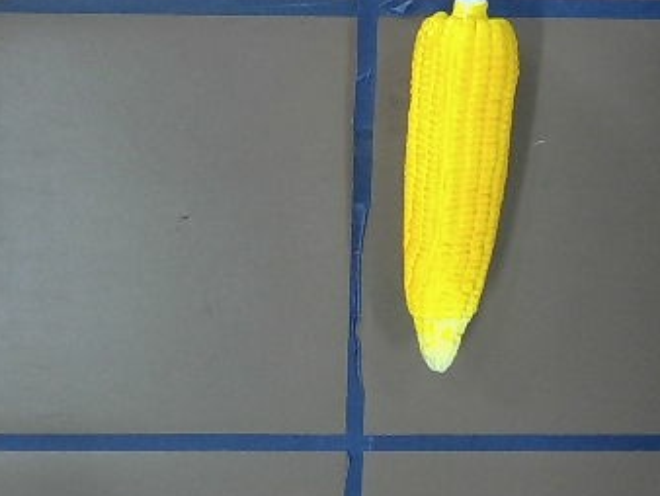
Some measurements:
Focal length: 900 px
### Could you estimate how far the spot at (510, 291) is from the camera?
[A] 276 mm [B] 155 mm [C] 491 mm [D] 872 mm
C

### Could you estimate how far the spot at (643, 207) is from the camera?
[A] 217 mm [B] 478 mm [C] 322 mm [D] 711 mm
B

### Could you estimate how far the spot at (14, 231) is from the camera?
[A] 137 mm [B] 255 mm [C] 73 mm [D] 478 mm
D

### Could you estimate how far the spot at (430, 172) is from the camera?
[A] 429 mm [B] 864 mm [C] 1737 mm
A

